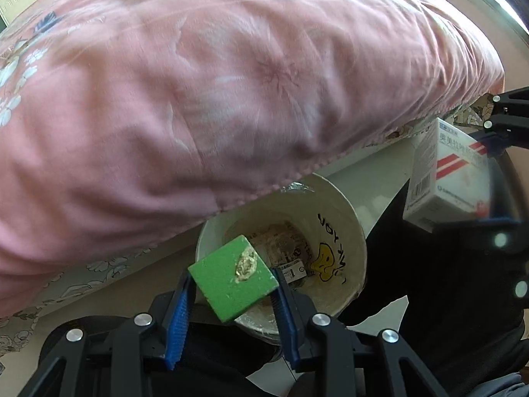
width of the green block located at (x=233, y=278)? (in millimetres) 29 millimetres.
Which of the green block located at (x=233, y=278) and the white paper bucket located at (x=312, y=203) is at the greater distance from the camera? The white paper bucket.
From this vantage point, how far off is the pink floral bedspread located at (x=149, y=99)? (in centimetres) 11.7 centimetres.
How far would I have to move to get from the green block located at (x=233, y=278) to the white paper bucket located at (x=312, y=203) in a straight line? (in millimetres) 352 millimetres.
